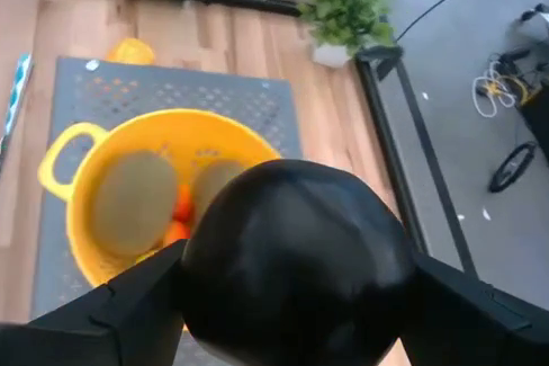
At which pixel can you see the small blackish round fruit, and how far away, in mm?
column 294, row 273, 75 mm
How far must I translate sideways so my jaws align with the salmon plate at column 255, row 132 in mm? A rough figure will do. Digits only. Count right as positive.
No salmon plate in view
